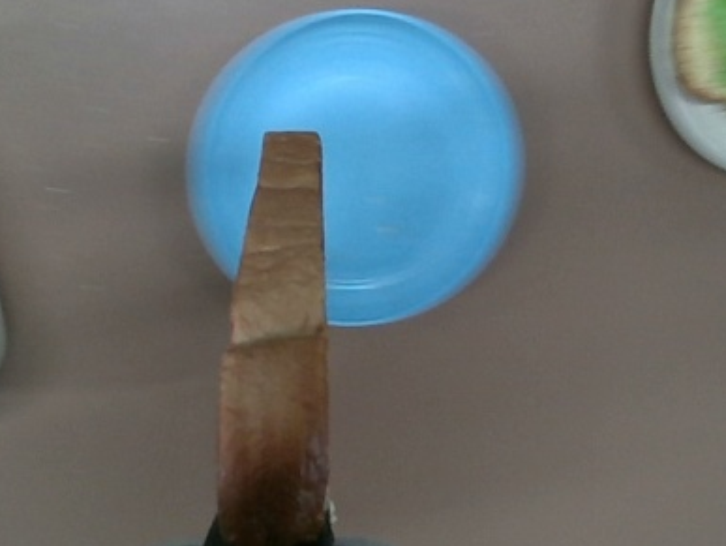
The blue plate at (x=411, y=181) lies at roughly 0.467 m from the camera.
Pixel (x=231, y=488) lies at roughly 0.125 m from the camera.
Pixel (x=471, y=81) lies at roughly 0.437 m from the camera.
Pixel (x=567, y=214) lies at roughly 0.497 m from the camera.
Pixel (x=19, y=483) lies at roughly 0.519 m from the camera.
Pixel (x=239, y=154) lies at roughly 0.445 m from the camera.
